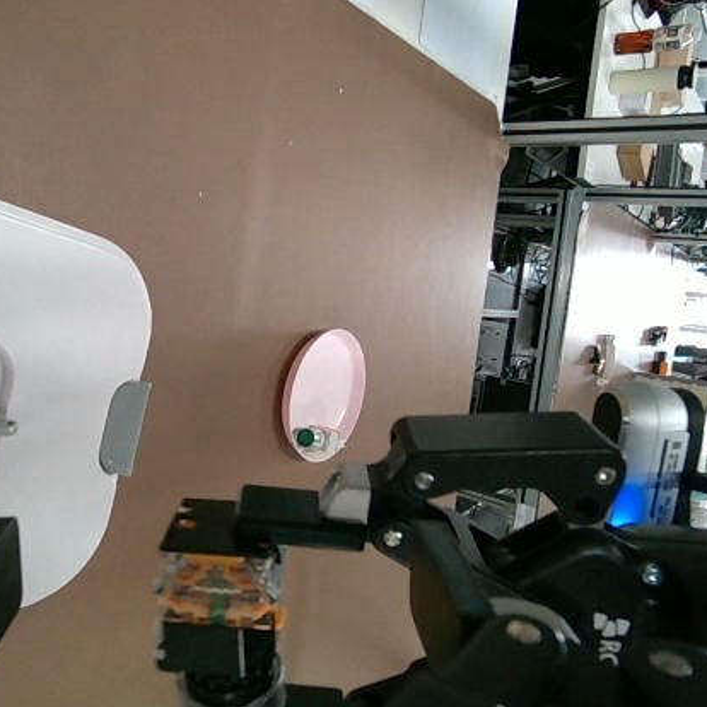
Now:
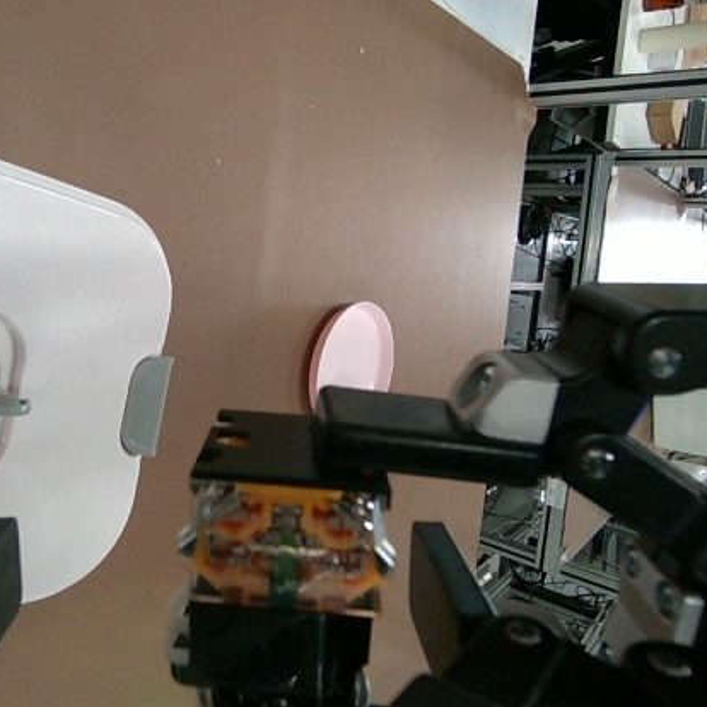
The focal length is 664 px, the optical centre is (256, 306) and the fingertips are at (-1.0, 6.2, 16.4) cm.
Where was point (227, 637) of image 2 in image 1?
[187, 642]
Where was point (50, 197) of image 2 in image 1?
[39, 233]
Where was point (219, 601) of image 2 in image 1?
[180, 621]
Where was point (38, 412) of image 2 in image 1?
[24, 432]
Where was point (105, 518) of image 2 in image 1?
[83, 531]
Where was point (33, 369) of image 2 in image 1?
[20, 392]
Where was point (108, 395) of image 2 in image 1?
[89, 417]
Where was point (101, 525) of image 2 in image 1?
[80, 538]
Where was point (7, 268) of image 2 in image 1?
out of view
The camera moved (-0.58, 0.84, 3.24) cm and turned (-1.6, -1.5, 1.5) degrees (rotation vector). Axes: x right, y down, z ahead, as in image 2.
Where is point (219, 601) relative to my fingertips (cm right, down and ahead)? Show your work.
In image 1: (180, 621)
Lens distortion: small
With the camera's turn undone = (180, 621) rotated by (1.6, 1.5, -1.5) degrees = (206, 599)
Parallax in x = 206 - 219 = -13 px
Pixels from centre = 206 - 256 = -50 px
Depth = (focal length * move right - pixels from centre * move ahead) / parallax = (664 * (-0.58) - (-50) * 3.24) / (-13) = (-385.12 - (-162)) / (-13) = -223.12 / (-13) = 17.2 cm
Right of the camera = (x - centre x) * depth / focal length = (219 - 256) * 17.2 / 664 = -1.0 cm
Down from the camera = (y - centre y) * depth / focal length = (601 - 306) * 17.2 / 664 = 7.6 cm
From the fingertips = (right, down, depth) - fingertips = (-1.0, 7.6, 17.2) - (-1.0, 6.2, 16.4) = (0.0, 1.4, 0.8) cm
Is that point where the fingertips would close? maybe
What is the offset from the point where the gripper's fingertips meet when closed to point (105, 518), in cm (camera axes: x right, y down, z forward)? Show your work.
In image 1: (83, 531)
Lens distortion: small
With the camera's turn undone = (83, 531) rotated by (1.6, 1.5, -1.5) degrees = (109, 513)
Parallax in y = 513 - 518 = -5 px, too small to triangulate
Depth ~ 40.6 cm
Right of the camera = (x - centre x) * depth / focal length = (105 - 256) * 40.6 / 664 = -9.2 cm
Down from the camera = (y - centre y) * depth / focal length = (518 - 306) * 40.6 / 664 = 13.0 cm
From the fingertips = (right, down, depth) - fingertips = (-9.2, 13.0, 40.6) - (-1.0, 6.2, 16.4) = (-8.2, 6.8, 24.2) cm
Is that point where the fingertips would close? no
